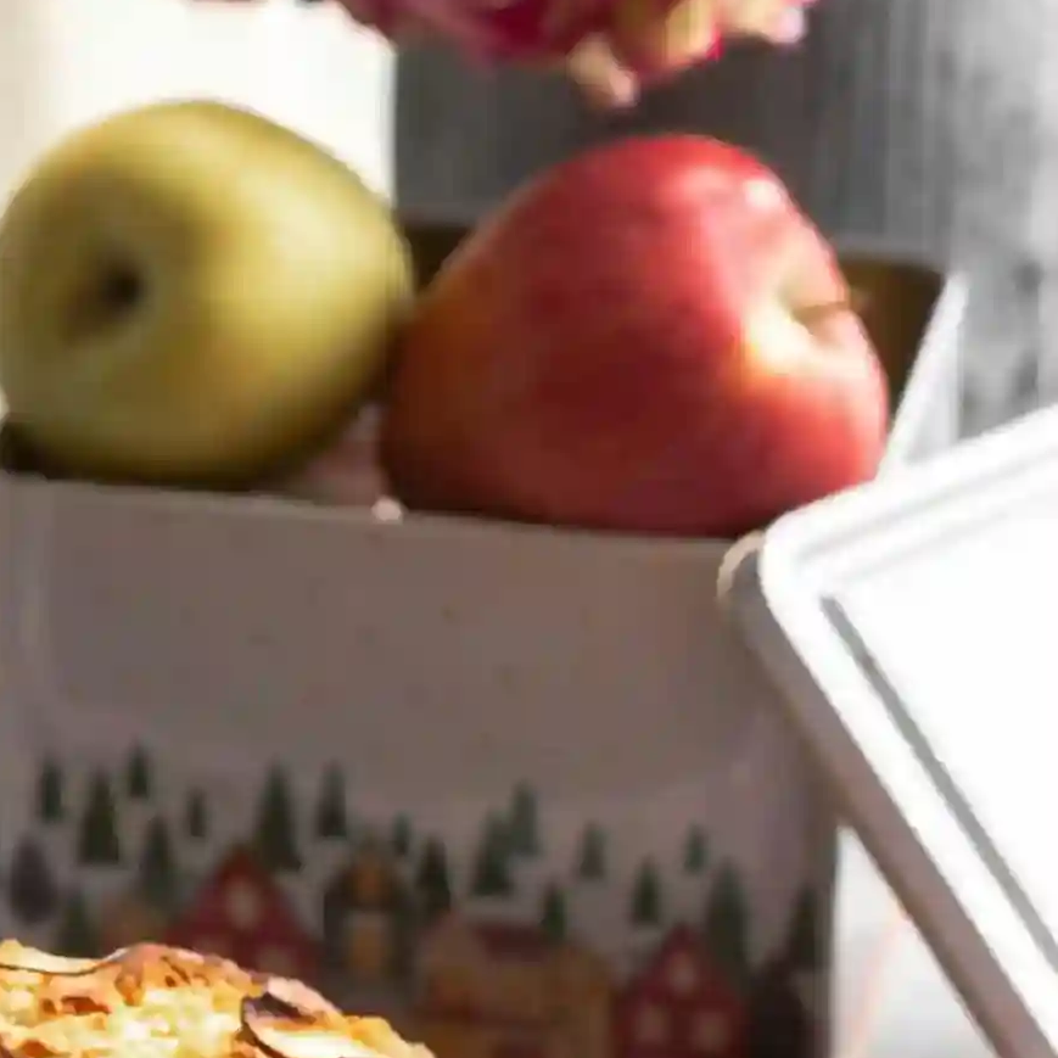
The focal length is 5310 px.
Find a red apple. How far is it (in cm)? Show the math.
Position in the image: (637, 357)
Opposite edges: (390, 387), (858, 319)
Span in the image = √((858 - 390)² + (387 - 319)²) = 473 px
Real span ≈ 8.1 cm
Distance from the camera = focal length · real span / span in the image = 5310 · 8.1 / 473 = 90.9 cm
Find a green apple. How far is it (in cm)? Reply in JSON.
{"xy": [190, 297], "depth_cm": 91.4}
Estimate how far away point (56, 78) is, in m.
1.233
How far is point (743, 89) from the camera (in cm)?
108.5
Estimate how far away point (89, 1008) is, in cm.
76.4
